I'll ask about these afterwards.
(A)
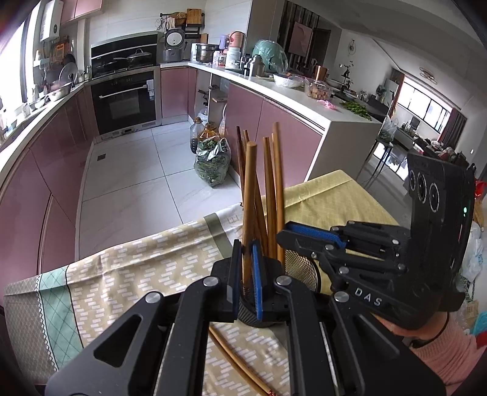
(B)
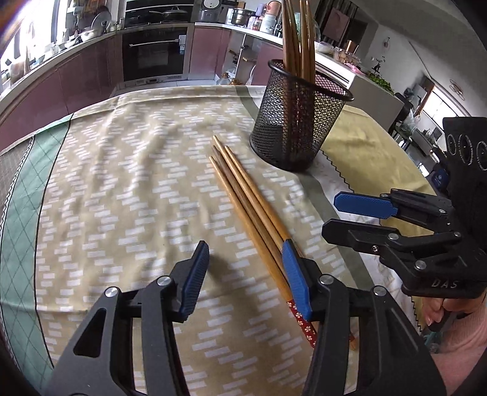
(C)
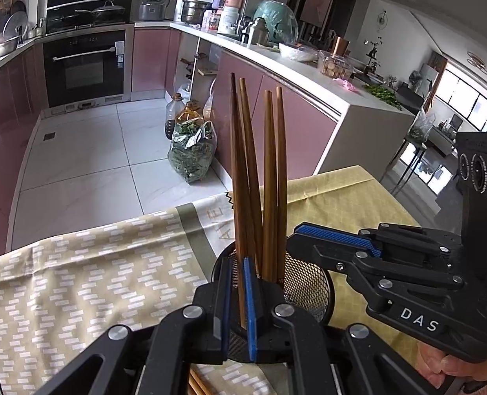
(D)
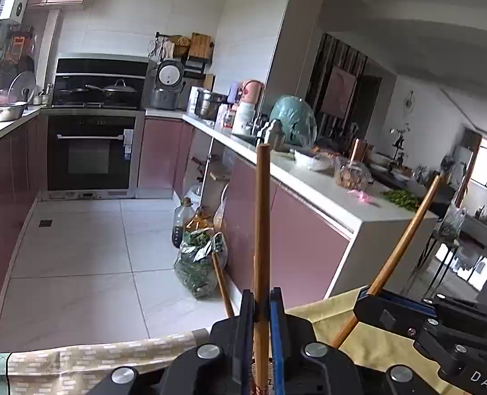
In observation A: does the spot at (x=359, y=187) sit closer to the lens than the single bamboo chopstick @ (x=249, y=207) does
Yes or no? no
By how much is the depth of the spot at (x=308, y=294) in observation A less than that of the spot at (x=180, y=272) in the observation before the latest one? 17.6 cm
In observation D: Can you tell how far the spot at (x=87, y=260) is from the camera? 149.3 cm
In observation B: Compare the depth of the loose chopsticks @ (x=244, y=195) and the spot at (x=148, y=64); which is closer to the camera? the loose chopsticks @ (x=244, y=195)
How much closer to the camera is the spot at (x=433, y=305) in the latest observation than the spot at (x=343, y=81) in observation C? 62.1 cm
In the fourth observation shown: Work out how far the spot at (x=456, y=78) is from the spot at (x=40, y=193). 528.0 cm
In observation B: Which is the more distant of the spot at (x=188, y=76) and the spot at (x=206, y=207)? the spot at (x=188, y=76)
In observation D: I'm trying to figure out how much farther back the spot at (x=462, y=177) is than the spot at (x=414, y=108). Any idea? 101.7 cm
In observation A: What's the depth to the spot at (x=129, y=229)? 106.5 cm
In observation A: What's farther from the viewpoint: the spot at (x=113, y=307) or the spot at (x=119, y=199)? the spot at (x=119, y=199)
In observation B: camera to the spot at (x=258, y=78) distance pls 119.0 cm
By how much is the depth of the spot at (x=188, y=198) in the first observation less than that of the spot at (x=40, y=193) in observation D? 59.4 cm
